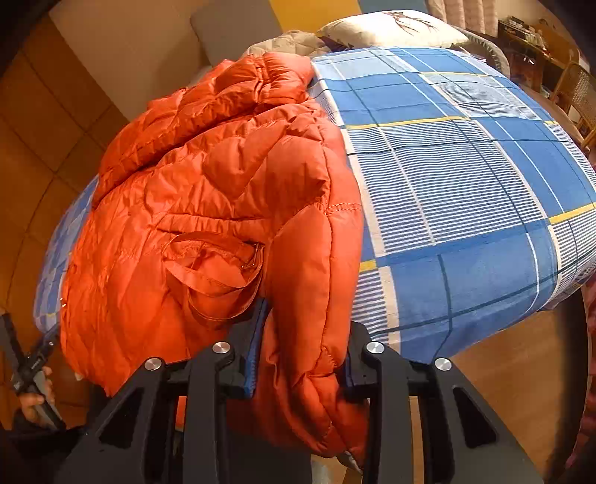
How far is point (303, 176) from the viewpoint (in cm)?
11.9

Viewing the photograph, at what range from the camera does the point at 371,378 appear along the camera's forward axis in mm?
66

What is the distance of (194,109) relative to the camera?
253 millimetres

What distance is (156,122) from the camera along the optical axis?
273mm

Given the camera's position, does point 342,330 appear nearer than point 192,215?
Yes

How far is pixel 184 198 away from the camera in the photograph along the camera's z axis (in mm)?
195

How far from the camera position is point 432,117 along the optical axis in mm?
201

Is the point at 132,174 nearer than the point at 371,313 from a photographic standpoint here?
No

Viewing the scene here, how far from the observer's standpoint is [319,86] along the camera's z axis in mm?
281

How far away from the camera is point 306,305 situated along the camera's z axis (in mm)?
84

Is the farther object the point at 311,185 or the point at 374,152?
the point at 374,152

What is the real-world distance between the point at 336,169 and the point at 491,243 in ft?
0.435

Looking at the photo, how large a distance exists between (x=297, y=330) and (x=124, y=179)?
37.3 centimetres

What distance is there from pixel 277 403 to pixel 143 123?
1.392ft

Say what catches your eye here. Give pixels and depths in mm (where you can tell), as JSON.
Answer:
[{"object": "white pillow", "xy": [395, 26]}, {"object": "chair", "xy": [581, 89]}, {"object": "blue plaid sheet", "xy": [466, 179], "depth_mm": 157}]

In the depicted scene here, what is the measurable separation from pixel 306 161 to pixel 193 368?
11.1 centimetres

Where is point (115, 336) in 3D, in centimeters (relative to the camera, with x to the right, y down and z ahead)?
(-16.4, 7.8, 14.6)

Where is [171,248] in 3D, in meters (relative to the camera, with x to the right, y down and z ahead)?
(-0.108, -0.001, 0.175)
